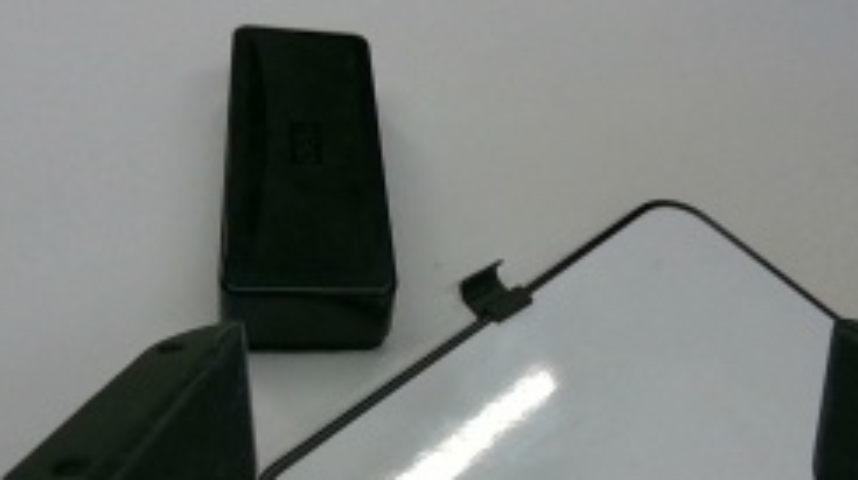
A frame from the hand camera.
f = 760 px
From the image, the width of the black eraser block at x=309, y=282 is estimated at 4.8 cm.
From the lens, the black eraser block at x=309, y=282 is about 21.3 cm away.
